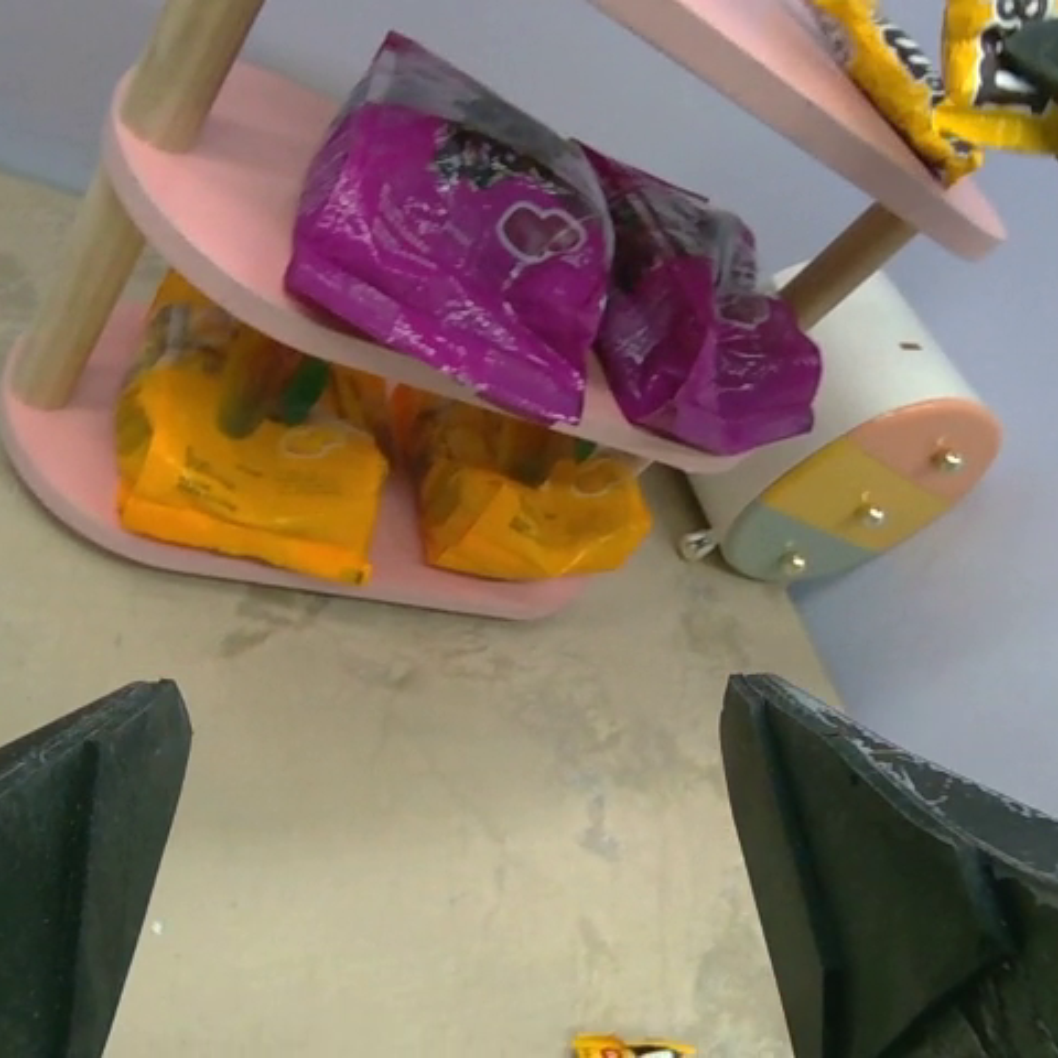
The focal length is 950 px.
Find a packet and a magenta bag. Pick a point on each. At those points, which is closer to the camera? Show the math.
Packet: pixel (247, 419), depth ~ 48.4 cm
Magenta bag: pixel (448, 254), depth ~ 37.2 cm
Depths: 37.2 < 48.4
Answer: magenta bag
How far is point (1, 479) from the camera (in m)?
0.47
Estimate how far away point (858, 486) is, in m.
0.76
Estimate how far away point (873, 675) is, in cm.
87.3
